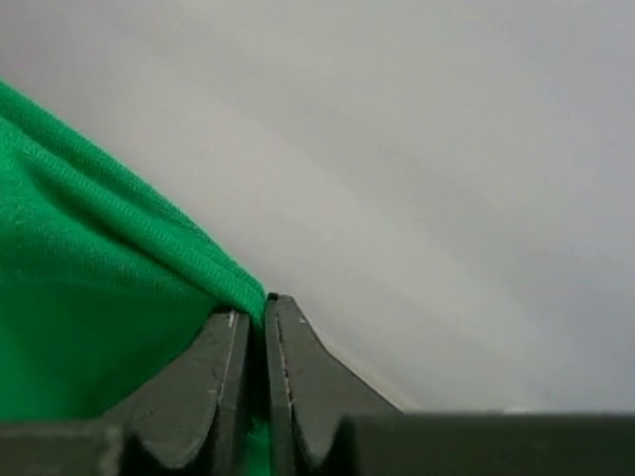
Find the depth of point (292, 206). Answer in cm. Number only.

86.5

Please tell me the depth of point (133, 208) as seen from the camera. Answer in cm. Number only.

13.5

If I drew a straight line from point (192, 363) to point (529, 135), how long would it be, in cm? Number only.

65.2

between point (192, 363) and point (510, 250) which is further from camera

point (510, 250)

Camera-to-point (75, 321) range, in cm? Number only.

14.2

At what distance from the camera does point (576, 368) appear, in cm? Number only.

77.5

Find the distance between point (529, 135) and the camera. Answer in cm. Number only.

69.8

